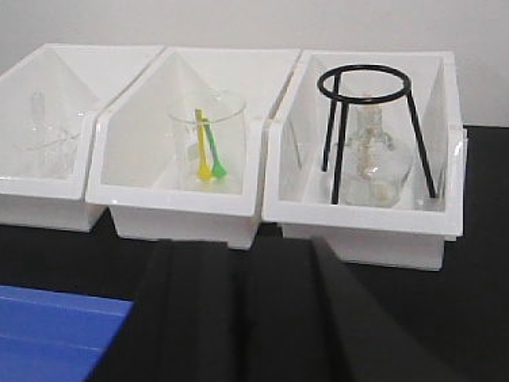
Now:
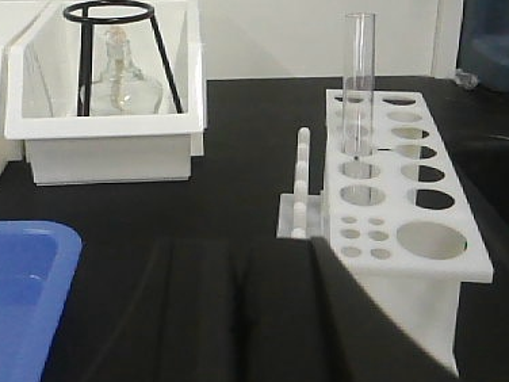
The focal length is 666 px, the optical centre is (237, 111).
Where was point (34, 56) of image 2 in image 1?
[289, 125]
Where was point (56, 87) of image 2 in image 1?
[305, 139]
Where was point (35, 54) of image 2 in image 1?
[290, 122]
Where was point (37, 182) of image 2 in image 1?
hidden
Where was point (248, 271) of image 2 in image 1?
on the gripper
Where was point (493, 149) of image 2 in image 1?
out of view
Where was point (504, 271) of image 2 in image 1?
out of view
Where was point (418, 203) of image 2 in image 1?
out of view
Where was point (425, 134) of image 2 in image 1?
out of view
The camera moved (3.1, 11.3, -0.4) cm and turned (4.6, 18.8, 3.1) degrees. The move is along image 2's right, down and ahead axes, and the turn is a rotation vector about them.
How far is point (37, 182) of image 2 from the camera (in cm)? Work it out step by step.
Same point in image 1: hidden, so can't triangulate
Depth by eye ≈ 55.3 cm
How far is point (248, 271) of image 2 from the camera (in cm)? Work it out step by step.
Same point in image 1: it moves with the camera, so can't triangulate
Depth by eye ≈ 10.1 cm
